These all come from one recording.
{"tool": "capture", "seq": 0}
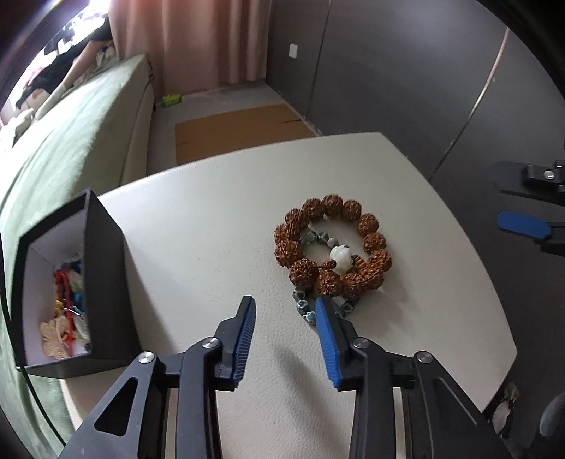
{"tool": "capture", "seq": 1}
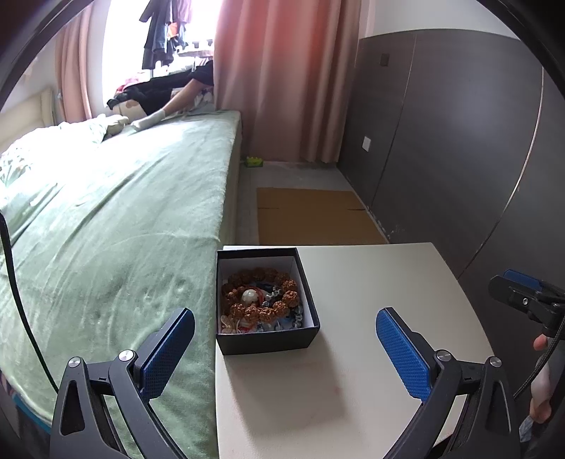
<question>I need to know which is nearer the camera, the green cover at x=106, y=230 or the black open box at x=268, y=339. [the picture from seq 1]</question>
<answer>the black open box</answer>
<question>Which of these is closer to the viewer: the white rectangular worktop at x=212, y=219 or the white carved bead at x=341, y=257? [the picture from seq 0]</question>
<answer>the white carved bead</answer>
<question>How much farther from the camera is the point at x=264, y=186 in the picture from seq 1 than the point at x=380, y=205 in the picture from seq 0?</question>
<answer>1195 millimetres</answer>
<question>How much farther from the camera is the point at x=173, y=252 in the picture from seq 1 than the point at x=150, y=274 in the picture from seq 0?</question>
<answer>184 millimetres</answer>
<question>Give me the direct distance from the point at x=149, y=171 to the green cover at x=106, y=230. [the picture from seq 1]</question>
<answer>281 millimetres</answer>
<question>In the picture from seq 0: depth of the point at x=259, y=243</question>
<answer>165 millimetres</answer>
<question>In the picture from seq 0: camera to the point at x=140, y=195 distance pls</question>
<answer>177 millimetres</answer>
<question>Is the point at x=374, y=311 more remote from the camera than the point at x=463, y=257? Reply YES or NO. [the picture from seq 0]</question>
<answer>NO</answer>
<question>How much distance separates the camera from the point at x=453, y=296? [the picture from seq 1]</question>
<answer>305 millimetres</answer>
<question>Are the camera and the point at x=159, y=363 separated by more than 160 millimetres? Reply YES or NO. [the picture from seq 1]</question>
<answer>NO</answer>
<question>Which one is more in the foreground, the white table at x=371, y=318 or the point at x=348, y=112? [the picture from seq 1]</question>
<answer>the white table at x=371, y=318</answer>
